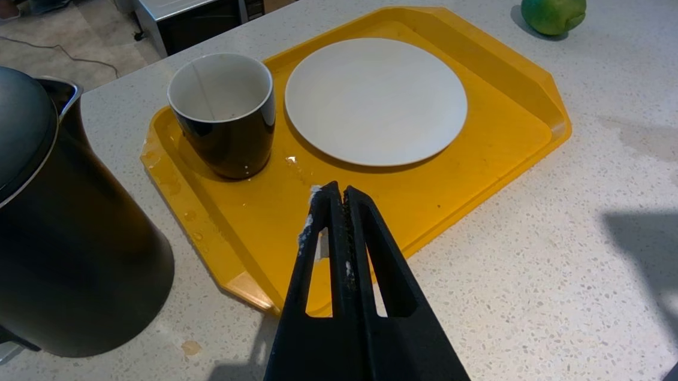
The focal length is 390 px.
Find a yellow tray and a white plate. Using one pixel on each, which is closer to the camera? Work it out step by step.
Yellow tray: pixel (461, 192), depth ≈ 39.3 cm
White plate: pixel (376, 100), depth ≈ 45.3 cm
Comparison: 39.3 < 45.3
Closer to the camera: yellow tray
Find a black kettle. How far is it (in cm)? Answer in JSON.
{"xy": [23, 215], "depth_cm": 19.2}
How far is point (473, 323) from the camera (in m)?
0.33
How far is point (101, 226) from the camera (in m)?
0.25
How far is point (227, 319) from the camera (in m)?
0.33
